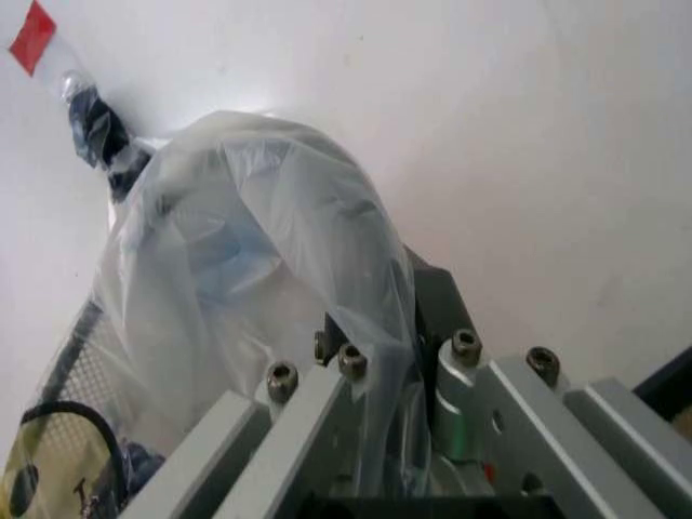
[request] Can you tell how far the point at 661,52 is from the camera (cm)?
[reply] 33.2 centimeters
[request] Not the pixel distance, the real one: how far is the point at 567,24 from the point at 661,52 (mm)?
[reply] 94 millimeters
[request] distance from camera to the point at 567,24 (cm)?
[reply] 32.7 centimeters
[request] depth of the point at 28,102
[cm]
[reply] 35.7 centimeters
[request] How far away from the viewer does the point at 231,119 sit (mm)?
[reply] 352 millimeters
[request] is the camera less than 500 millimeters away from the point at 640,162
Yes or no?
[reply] yes
